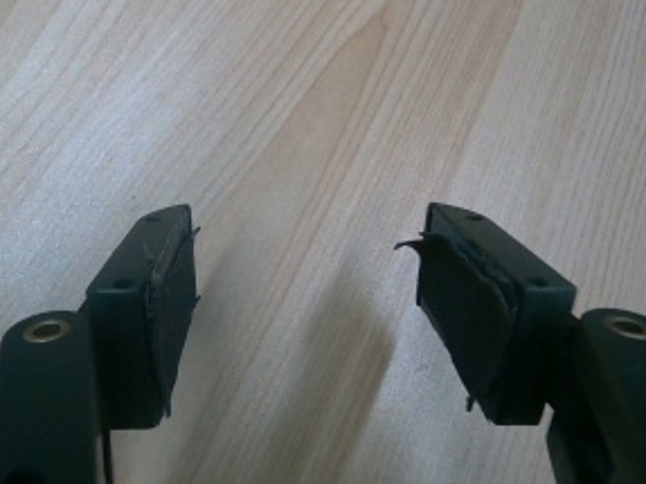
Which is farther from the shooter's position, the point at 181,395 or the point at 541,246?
the point at 541,246

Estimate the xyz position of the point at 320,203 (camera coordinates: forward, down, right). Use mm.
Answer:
(127, -10, -1)

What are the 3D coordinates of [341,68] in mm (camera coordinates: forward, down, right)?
(144, -50, 5)

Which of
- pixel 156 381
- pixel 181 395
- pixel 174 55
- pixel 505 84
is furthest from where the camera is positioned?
pixel 505 84

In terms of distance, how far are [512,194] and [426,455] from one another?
74 millimetres

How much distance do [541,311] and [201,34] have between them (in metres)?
0.115

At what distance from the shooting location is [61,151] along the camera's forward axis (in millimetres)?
116

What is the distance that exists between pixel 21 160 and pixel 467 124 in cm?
12.1

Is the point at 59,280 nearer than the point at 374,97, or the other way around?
the point at 59,280

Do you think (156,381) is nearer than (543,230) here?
Yes

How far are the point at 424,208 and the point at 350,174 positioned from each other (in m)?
0.022

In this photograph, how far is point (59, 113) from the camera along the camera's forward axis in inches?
4.71

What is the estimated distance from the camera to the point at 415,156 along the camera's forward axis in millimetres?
139

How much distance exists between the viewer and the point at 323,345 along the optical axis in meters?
0.115

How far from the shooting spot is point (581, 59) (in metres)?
0.166

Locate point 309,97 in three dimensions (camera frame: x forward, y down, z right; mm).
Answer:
(138, -40, -4)

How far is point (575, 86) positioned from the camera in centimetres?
16.1

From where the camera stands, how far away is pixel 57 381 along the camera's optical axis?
0.058 meters

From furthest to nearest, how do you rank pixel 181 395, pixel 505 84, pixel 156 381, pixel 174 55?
pixel 505 84 > pixel 174 55 > pixel 181 395 > pixel 156 381

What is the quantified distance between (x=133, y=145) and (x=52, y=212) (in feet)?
0.086

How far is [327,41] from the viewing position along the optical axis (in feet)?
0.479

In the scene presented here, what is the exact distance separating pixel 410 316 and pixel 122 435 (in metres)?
0.071

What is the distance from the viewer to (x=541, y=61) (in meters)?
0.162
